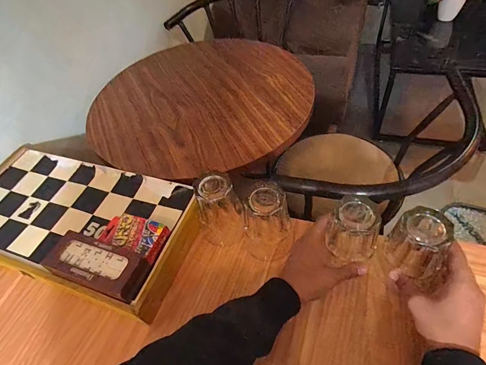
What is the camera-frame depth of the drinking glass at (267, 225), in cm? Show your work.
Opposite edges: (263, 180), (271, 261)
True size across the view ≈ 13.6 cm
Apparent size = sqrt((271 - 263)^2 + (261 - 180)^2) = 81 px
Focal length ≈ 310 px
Depth = focal length * true size / apparent size = 310 * 13.6 / 81 = 52.0 cm
